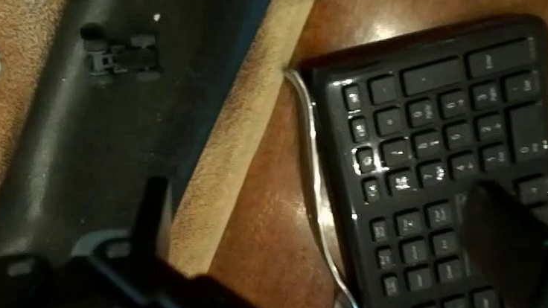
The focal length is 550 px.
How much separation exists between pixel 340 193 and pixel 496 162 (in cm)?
9.2

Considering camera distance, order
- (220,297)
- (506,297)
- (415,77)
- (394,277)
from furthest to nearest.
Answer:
(394,277)
(415,77)
(506,297)
(220,297)

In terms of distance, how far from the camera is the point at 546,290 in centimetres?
10.3

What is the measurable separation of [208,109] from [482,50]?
0.157 meters

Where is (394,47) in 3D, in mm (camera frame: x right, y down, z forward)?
(68, -61, 318)

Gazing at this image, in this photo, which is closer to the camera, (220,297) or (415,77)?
(220,297)

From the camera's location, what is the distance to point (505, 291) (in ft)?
0.480

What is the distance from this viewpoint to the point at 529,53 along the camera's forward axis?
0.324 meters

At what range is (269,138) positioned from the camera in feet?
1.105

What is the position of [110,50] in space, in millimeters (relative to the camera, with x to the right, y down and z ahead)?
(-91, -58, 295)

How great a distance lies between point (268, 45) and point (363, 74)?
0.056m

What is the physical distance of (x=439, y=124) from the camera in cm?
32.8

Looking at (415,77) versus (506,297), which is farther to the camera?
(415,77)

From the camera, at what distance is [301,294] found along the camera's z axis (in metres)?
0.367

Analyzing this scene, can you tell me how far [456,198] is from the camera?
1.120 feet

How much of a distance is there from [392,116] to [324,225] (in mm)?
81

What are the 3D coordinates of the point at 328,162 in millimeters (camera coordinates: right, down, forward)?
(32, 5, 328)

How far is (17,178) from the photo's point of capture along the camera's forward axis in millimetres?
301

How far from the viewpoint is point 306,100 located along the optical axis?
321mm

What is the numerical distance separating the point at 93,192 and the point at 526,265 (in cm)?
24.6

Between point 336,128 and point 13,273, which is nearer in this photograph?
point 13,273

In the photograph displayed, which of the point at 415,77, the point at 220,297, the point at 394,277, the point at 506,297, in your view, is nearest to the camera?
the point at 220,297
